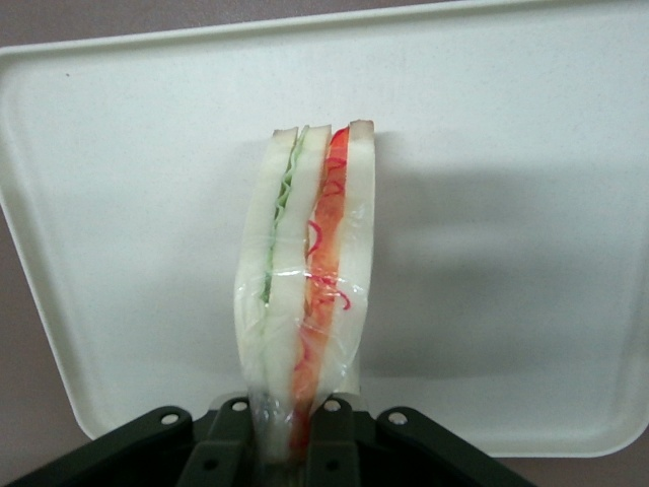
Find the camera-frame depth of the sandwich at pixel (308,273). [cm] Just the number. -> 14.0
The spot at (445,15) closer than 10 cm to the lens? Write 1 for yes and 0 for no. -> 0
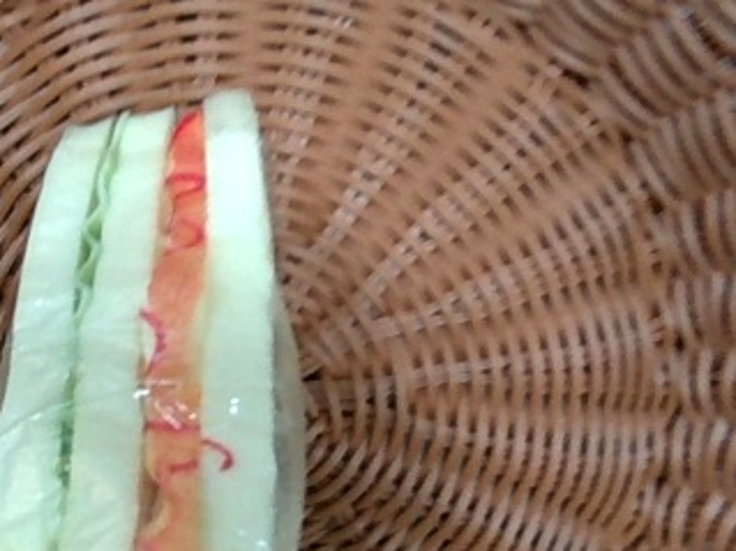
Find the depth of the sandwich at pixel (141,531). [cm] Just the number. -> 13.6
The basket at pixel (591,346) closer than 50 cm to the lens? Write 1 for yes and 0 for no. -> 1
